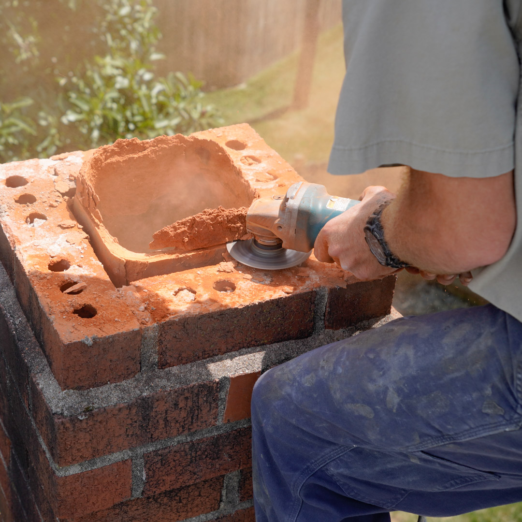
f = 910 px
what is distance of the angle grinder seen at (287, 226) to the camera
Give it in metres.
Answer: 1.197m
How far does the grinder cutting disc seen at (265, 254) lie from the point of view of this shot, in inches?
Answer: 49.1in
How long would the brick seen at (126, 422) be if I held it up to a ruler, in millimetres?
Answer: 217mm
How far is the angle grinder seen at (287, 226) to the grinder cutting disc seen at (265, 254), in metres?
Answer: 0.069m
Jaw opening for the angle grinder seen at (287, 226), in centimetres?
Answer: 9.8cm
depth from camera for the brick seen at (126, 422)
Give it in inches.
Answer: 44.2in
